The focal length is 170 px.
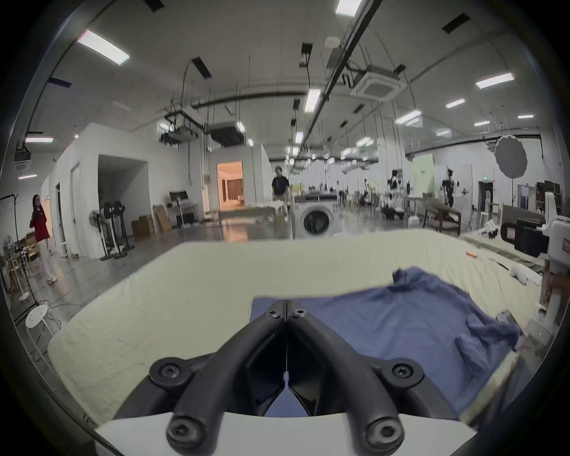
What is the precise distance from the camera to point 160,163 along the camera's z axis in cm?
444.5

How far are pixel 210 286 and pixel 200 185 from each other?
6.52 metres

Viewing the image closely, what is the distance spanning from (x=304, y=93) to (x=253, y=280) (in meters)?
5.09

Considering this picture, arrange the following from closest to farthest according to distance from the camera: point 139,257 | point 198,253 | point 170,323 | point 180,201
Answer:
point 170,323 < point 198,253 < point 139,257 < point 180,201

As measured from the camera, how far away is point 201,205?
6.11 m

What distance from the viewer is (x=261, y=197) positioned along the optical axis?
693.1 centimetres

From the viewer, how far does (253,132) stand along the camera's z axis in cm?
823.3

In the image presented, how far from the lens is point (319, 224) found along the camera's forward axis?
7.638ft

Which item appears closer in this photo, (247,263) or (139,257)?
(247,263)

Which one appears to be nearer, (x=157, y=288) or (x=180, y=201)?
(x=157, y=288)

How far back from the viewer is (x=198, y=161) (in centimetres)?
579.9

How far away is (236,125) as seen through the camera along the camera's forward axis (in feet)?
16.92

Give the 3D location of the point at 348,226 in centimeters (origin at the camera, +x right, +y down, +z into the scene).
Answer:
(158.5, -4.5, 402.0)

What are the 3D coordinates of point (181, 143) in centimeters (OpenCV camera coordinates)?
(-422.2, -343.3, 547.6)

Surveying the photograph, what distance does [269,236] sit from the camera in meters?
3.57

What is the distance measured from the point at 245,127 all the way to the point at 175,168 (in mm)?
4738

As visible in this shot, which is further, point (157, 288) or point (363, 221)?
point (363, 221)

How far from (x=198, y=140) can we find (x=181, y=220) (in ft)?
10.73

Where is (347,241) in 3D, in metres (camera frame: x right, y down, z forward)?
(0.389, 0.085, 1.000)

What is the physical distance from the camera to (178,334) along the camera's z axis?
30.6 centimetres

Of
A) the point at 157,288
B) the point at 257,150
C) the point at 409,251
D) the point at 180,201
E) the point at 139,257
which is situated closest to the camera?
the point at 157,288

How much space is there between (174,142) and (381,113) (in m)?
8.79

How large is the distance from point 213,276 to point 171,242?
3.58 meters
